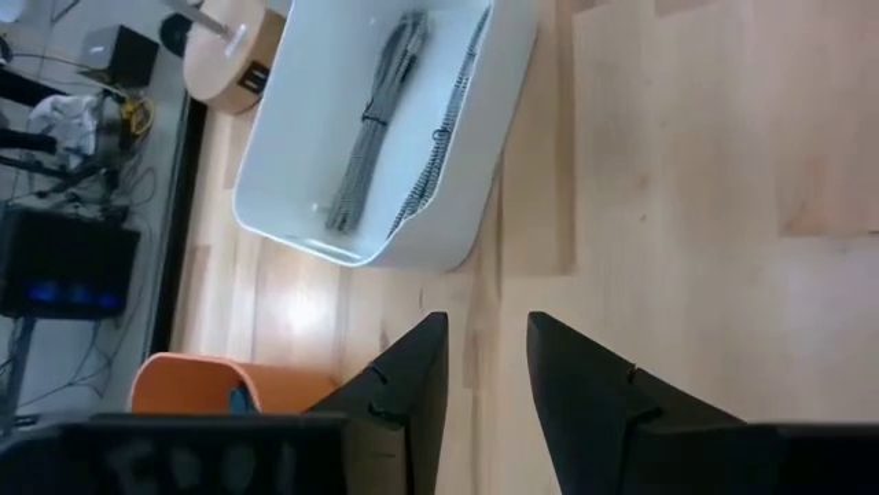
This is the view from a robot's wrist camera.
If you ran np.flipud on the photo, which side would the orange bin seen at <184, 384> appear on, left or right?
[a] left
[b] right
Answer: a
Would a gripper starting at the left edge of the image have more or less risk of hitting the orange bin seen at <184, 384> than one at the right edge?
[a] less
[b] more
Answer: b
